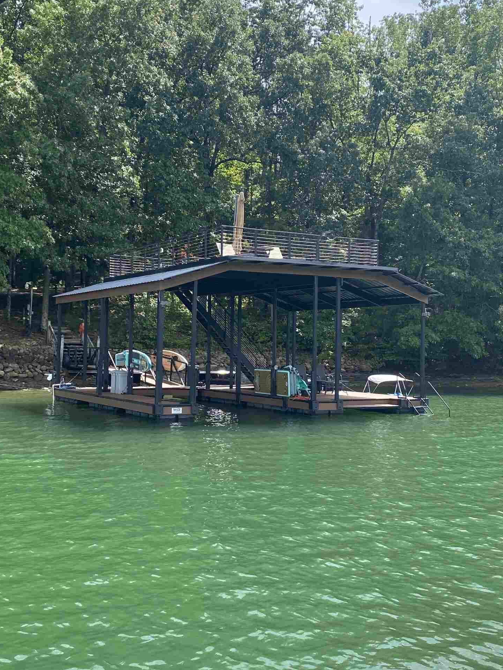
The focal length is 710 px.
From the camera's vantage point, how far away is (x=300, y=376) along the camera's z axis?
2509 centimetres

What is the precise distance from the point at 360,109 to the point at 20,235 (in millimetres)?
24247

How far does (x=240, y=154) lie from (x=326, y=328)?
12.6 m

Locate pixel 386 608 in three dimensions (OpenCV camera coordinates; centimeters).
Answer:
(134, 271, 700)

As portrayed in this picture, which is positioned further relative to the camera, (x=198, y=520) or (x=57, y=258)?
(x=57, y=258)

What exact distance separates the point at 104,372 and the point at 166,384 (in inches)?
103

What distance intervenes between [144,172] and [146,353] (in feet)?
39.5

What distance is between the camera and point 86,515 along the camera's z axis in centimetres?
1024

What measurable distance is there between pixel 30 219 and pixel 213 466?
79.2ft

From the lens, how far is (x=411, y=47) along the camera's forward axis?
1810 inches

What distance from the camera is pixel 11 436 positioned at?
17846 mm

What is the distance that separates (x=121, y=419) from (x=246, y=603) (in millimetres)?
15822

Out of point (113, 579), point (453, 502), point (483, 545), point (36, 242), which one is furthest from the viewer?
point (36, 242)

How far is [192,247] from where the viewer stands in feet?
129

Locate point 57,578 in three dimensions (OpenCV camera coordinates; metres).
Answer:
(-2.11, 2.66, 7.71)

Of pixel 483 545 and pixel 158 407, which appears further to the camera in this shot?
pixel 158 407

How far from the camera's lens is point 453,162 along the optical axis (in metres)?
42.7

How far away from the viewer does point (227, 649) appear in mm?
6088

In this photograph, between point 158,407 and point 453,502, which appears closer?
point 453,502

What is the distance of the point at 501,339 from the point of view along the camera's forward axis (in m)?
40.4

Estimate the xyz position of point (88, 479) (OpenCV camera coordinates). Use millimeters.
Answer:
(-2965, 2626, 12816)

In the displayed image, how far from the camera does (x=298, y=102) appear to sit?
145 feet

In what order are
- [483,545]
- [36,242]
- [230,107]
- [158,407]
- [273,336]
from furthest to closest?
[230,107] → [36,242] → [273,336] → [158,407] → [483,545]
